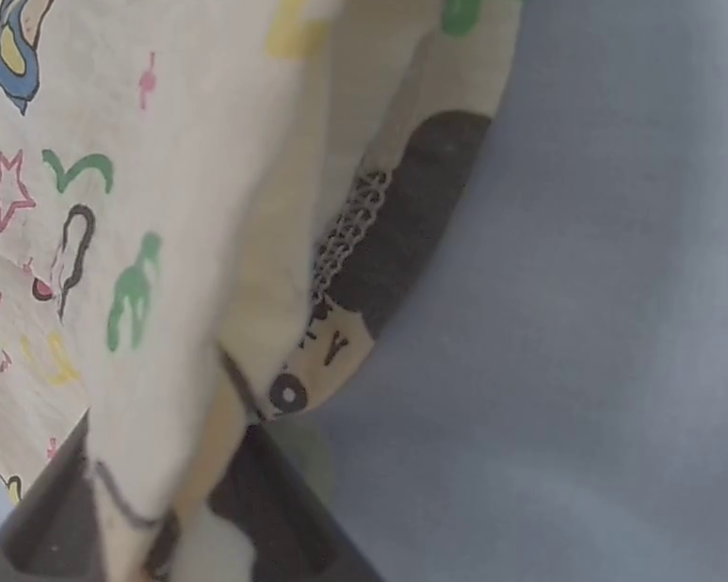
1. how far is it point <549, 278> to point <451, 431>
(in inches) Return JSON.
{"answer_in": 0.9}
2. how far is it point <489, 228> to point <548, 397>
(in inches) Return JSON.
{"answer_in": 0.9}
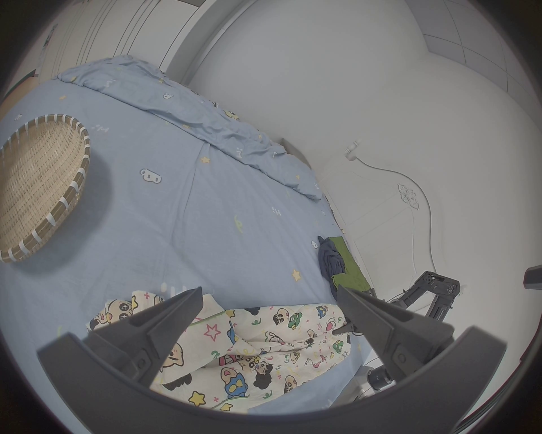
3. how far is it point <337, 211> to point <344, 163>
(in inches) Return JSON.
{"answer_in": 18.6}
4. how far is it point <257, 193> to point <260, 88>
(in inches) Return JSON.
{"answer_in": 50.5}
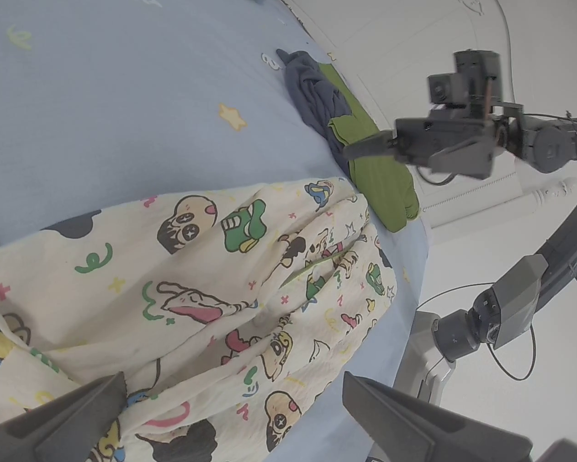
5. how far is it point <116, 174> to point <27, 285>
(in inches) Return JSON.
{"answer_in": 3.5}
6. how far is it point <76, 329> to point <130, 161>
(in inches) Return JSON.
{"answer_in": 4.6}
